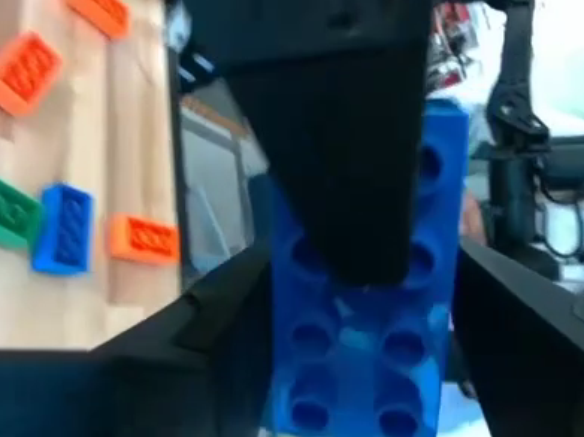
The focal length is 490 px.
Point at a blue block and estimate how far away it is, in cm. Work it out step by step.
Location: (61, 254)
Opposite edges: (59, 275), (72, 188)
Apparent span = √((72 − 59)² + (275 − 188)²) = 88 px
True span ≈ 6.6 cm
Distance = focal length × true span / apparent span = 490 × 6.6 / 88 = 36.8 cm
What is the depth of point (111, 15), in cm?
48.4
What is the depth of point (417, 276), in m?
0.08
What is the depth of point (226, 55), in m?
0.05
